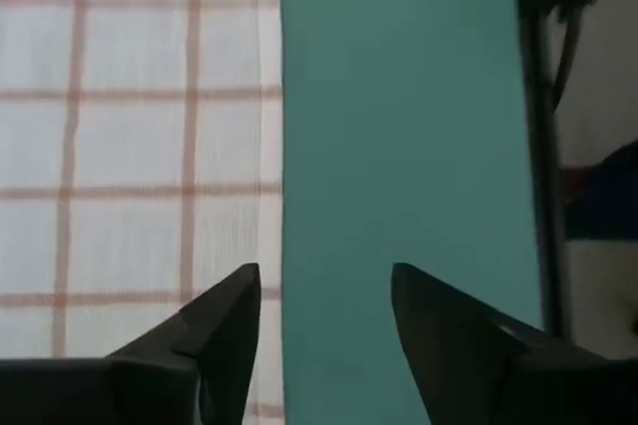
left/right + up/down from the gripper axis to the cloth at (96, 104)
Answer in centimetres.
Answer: 12.0 cm to the left, 4.2 cm up
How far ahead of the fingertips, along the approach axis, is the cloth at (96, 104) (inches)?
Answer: ~4.9 in
